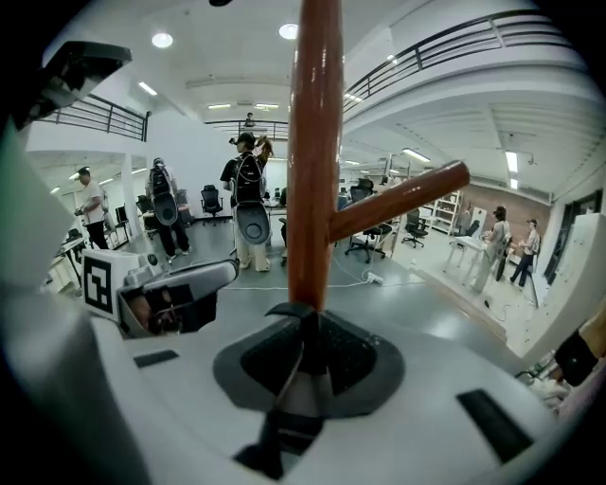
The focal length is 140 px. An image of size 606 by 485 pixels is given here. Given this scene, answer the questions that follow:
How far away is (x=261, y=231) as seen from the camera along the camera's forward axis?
57.95 inches

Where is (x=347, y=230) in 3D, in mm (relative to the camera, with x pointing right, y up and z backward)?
(26, 7, -91)

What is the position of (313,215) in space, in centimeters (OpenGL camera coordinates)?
(0.4, 1.6, -8.7)

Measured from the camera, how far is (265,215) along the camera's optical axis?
150.2 cm

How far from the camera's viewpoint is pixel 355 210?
8.8 centimetres

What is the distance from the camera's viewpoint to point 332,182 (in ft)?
0.277

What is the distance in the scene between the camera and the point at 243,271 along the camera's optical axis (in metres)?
1.686

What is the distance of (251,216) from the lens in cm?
143.5

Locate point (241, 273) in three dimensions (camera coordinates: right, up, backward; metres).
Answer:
(-0.799, -0.390, -1.636)

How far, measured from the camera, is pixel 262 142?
131.5 centimetres

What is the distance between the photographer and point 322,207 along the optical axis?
0.286 ft

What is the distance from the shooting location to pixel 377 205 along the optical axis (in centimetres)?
8.3

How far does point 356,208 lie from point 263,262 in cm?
177.8

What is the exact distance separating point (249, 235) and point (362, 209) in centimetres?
147.4
